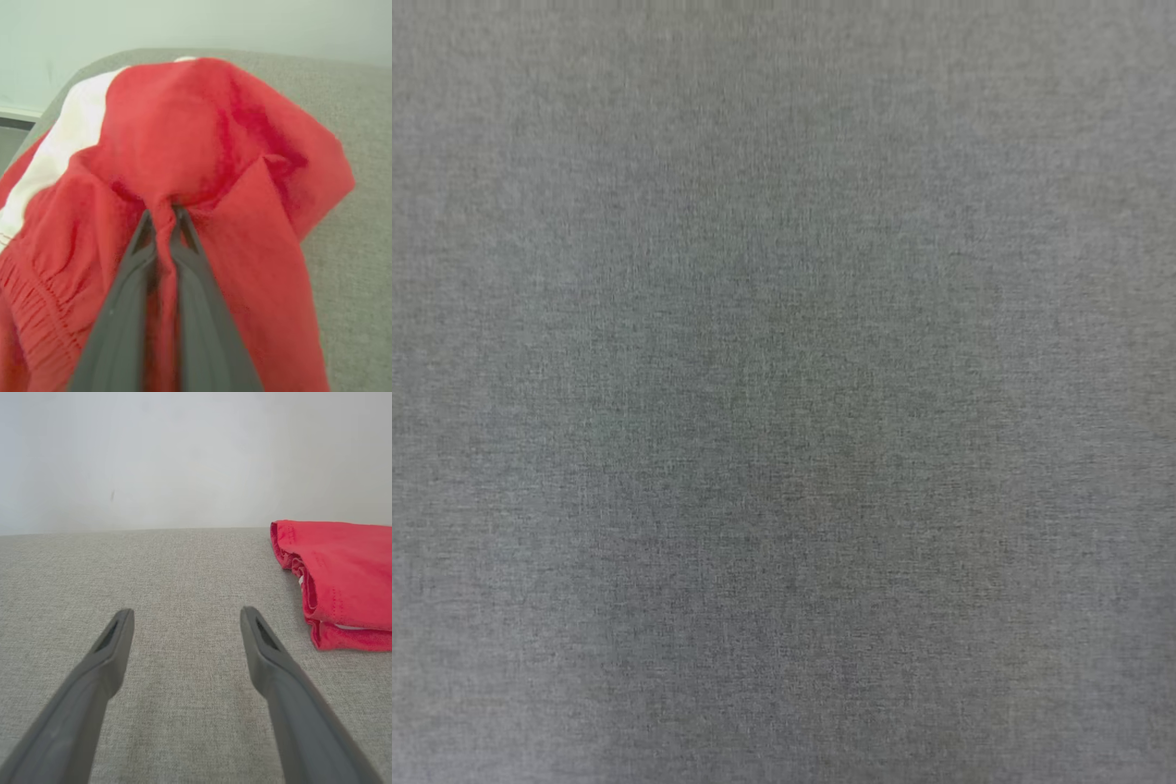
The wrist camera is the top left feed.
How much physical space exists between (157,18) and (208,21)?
0.217 feet

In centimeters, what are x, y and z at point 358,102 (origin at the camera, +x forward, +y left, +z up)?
(19.2, -11.0, 6.4)

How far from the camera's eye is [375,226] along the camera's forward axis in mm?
140

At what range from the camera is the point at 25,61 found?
17.12 inches

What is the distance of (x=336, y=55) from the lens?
347 mm

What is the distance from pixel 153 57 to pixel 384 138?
7.58 inches

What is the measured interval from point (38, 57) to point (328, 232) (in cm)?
50.8

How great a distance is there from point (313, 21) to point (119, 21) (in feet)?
0.80

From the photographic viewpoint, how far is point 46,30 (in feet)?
1.25

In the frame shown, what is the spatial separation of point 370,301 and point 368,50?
334mm

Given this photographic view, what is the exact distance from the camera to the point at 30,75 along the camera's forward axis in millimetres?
456

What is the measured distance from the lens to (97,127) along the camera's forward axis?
0.14m

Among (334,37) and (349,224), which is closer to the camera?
(349,224)

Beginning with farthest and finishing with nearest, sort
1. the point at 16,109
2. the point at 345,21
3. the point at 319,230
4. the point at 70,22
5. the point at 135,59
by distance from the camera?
the point at 16,109, the point at 70,22, the point at 345,21, the point at 135,59, the point at 319,230

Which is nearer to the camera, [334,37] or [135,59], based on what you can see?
[135,59]

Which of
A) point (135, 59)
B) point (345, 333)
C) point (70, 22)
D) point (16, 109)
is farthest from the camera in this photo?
point (16, 109)

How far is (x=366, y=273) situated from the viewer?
127 millimetres

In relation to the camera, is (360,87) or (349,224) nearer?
(349,224)

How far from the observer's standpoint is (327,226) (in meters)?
0.14

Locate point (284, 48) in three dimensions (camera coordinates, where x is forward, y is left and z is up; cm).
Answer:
(35.1, -11.1, 18.7)

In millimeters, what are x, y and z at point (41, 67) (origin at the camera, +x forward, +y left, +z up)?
(438, 273, 229)

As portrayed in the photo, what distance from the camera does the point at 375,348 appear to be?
11.1cm

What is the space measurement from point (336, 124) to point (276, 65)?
0.08 meters
